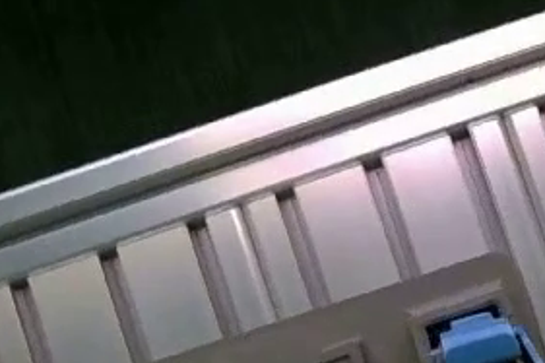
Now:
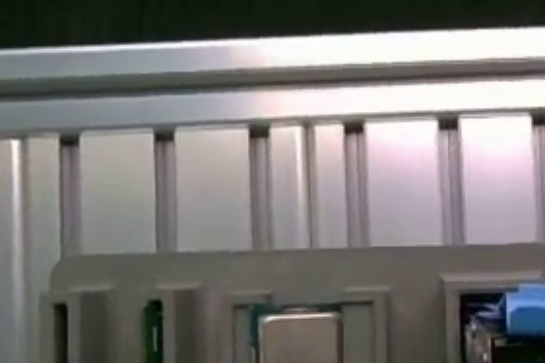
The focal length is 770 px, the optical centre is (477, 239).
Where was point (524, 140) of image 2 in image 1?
[449, 159]
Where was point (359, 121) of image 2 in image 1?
[288, 187]
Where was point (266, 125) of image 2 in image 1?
[201, 216]
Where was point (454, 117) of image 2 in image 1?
[377, 156]
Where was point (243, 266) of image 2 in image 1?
[218, 357]
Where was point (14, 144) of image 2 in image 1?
out of view
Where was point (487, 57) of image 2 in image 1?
[391, 91]
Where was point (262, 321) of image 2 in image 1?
out of view
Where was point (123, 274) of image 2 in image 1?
out of view
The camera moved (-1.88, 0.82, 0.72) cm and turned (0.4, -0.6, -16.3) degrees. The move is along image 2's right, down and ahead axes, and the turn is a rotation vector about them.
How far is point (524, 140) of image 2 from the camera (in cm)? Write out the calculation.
In image 1: (449, 159)
Lens distortion: small
Without the rotation = (449, 159) rotated by (-0.4, 0.6, 16.3) degrees = (480, 161)
Parallax in x = 480 − 524 = -44 px
Pixels from centre = 480 − 477 = 3 px
Depth = (focal length × move right − pixels from centre × move ahead) / parallax = (770 × (-1.88) − 3 × 0.72) / (-44) = (-1447.6 − 2.16) / (-44) = -1449.76 / (-44) = 32.9 cm
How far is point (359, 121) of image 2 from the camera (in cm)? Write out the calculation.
In image 1: (288, 187)
Lens distortion: small
Without the rotation = (288, 187) rotated by (-0.4, 0.6, 16.3) degrees = (318, 143)
Parallax in x = 318 − 359 = -41 px
Pixels from centre = 318 − 477 = -159 px
Depth = (focal length × move right − pixels from centre × move ahead) / parallax = (770 × (-1.88) − (-159) × 0.72) / (-41) = (-1447.6 − (-114.48)) / (-41) = -1333.12 / (-41) = 32.5 cm
